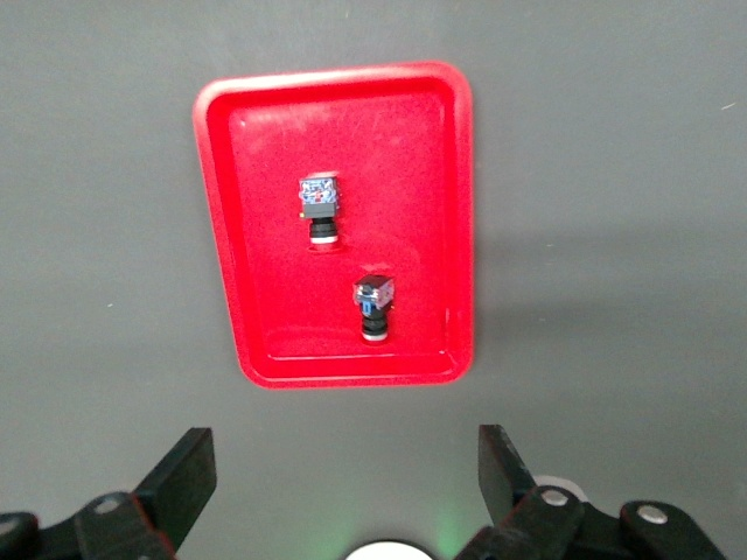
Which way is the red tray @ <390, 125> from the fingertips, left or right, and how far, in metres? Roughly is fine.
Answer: 0.02 right
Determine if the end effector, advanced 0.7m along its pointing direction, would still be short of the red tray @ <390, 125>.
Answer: no
